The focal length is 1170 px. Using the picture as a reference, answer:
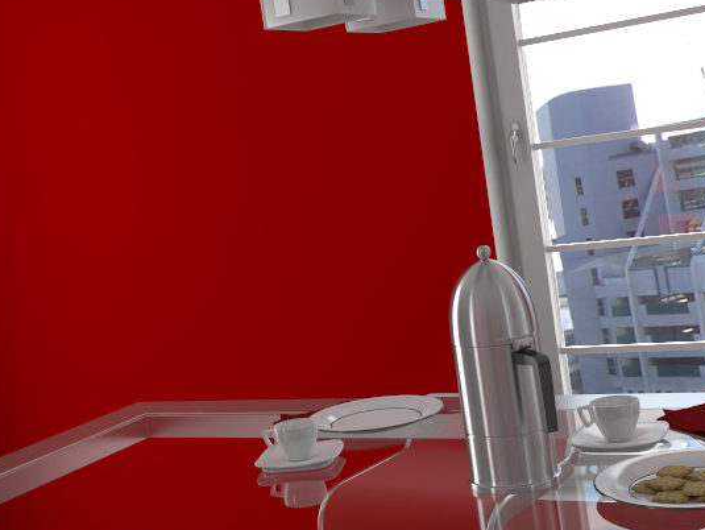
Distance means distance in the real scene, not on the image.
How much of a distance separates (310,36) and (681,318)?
1.41 metres

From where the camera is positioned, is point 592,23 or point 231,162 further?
point 231,162

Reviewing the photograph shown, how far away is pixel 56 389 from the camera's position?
444 centimetres

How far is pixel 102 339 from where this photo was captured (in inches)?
169

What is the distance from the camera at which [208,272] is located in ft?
13.2

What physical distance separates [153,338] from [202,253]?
39cm

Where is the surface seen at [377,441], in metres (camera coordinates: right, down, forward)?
(0.04, 0.25, 1.71)

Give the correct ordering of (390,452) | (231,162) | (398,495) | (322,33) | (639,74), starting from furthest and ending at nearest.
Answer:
(231,162) → (322,33) → (639,74) → (390,452) → (398,495)

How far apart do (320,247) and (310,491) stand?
231 centimetres

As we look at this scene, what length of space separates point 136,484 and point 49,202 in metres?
2.85

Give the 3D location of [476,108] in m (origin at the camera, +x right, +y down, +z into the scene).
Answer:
(0.36, -0.46, 3.45)

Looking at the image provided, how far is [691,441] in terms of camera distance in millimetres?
1497

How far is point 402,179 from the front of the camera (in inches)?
142

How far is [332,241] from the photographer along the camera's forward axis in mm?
3757

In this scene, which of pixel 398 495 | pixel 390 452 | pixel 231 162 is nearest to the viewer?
pixel 398 495

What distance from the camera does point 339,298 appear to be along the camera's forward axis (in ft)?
12.4

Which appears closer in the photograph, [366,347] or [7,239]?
[366,347]

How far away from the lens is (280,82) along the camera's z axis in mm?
3758

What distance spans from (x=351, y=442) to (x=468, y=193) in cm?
188

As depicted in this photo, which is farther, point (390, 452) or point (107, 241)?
point (107, 241)

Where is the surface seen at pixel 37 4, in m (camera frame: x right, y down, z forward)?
(-1.15, -0.95, 4.19)

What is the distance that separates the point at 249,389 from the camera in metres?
4.00

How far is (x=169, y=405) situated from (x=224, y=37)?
76.5 inches
